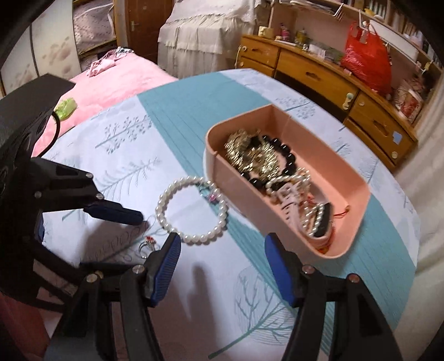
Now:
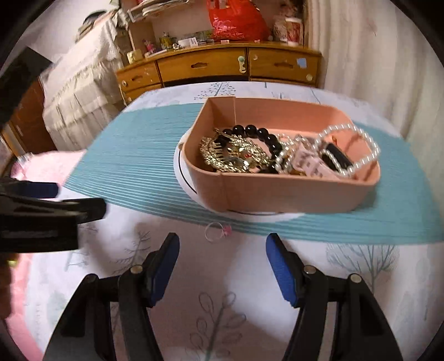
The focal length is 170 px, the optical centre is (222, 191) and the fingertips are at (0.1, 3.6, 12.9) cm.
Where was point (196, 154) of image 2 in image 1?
[223, 135]
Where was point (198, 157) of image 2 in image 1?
[223, 138]
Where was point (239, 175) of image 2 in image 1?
[228, 167]
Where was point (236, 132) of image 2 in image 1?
[272, 143]
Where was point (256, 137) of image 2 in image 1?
[284, 157]
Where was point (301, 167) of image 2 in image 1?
[283, 197]
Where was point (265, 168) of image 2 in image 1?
[263, 179]
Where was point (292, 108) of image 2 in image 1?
[328, 157]
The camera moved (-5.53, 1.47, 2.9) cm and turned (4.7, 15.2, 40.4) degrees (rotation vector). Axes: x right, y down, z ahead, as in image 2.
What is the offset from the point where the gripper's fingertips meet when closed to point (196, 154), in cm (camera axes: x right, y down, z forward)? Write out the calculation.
Same point in image 1: (223, 135)
Lens distortion: small
With the camera's turn undone = (223, 135) rotated by (-4.7, -15.2, -40.4) degrees = (147, 175)
Disparity in x = 147 − 196 = -49 px
Pixels from centre = 147 − 222 = -75 px
Depth = (focal length × move right − pixels from centre × move ahead) ÷ disparity = (170 × (-5.53) − (-75) × 2.9) ÷ (-49) = (-940.1 − (-217.5)) ÷ (-49) = -722.6 ÷ (-49) = 14.7 cm
Right of the camera ≈ -2.4 cm
Down from the camera ≈ -3.2 cm
From the fingertips = (right, down, depth) − fingertips = (-2.4, -3.2, 14.7) − (0.1, 3.6, 12.9) = (-2.5, -6.8, 1.8) cm
Between the fingers? no
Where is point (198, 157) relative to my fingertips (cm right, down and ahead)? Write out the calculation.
Same point in image 1: (223, 138)
Lens distortion: small
With the camera's turn undone = (223, 138) rotated by (-4.7, -15.2, -40.4) degrees = (149, 177)
Disparity in x = 149 − 198 = -49 px
Pixels from centre = 149 − 222 = -73 px
Depth = (focal length × move right − pixels from centre × move ahead) ÷ disparity = (170 × (-5.53) − (-73) × 2.9) ÷ (-49) = (-940.1 − (-211.7)) ÷ (-49) = -728.4 ÷ (-49) = 14.9 cm
Right of the camera = (x − centre x) × depth ÷ focal length = (198 − 222) × 14.9 ÷ 170 = -2.1 cm
Down from the camera = (y − centre y) × depth ÷ focal length = (157 − 191) × 14.9 ÷ 170 = -3.0 cm
From the fingertips = (right, down, depth) − fingertips = (-2.1, -3.0, 14.9) − (0.1, 3.6, 12.9) = (-2.2, -6.6, 2.0) cm
Between the fingers? no
